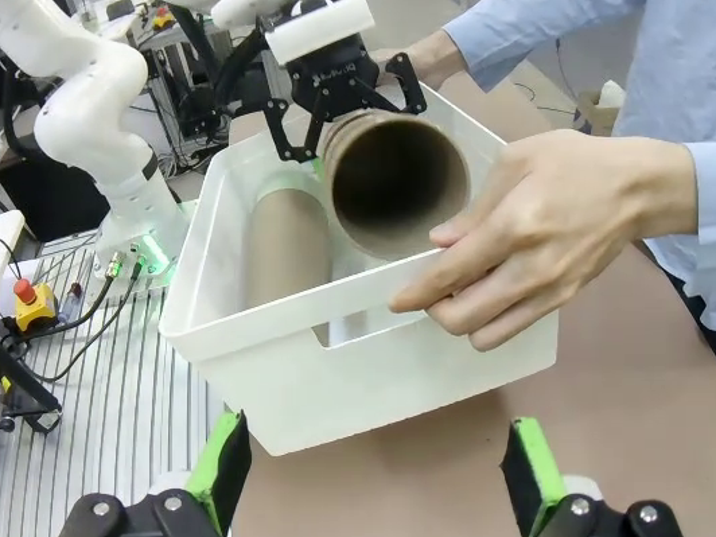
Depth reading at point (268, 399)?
32.1 cm
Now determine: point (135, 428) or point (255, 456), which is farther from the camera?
Point (135, 428)
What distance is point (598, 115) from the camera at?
216.5 cm
